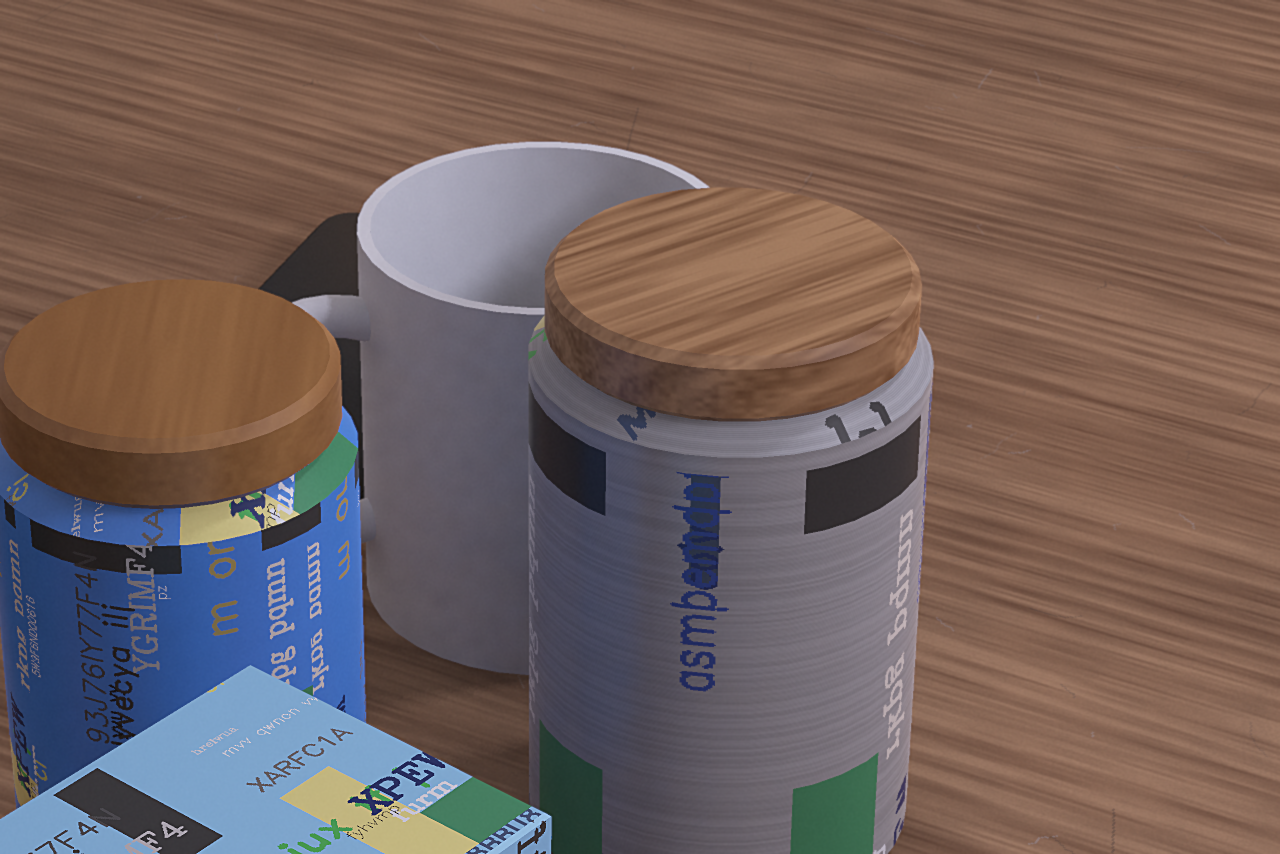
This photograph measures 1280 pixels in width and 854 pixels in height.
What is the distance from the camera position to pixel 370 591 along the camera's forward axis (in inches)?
35.39

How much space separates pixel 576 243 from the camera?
76.2 cm

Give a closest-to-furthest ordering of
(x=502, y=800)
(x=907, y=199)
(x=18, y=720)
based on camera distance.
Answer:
(x=502, y=800) → (x=18, y=720) → (x=907, y=199)

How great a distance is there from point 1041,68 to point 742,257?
43.1 centimetres

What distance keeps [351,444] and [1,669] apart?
199mm

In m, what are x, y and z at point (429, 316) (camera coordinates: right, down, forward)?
(-0.047, -0.025, 0.833)

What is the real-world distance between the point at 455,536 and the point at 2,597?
17.1cm

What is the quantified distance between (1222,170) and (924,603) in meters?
0.26

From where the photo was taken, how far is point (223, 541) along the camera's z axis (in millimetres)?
678

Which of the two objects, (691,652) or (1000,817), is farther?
(1000,817)

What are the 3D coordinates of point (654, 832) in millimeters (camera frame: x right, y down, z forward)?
(3, 85, 778)

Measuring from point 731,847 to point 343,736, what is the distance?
0.631 feet

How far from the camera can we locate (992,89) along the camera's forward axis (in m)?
1.15

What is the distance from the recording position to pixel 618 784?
0.78m

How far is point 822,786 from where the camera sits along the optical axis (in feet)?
2.54

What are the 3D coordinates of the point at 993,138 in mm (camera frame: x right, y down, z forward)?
(107, -88, 1124)

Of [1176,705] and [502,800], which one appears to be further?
[1176,705]

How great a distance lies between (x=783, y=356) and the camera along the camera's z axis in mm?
724

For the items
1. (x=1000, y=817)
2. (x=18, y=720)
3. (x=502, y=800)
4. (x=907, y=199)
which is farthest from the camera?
(x=907, y=199)

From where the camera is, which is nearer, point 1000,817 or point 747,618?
point 747,618

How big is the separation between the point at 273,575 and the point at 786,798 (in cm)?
14.0

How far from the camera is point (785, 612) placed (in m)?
0.75

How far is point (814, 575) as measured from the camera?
2.449ft
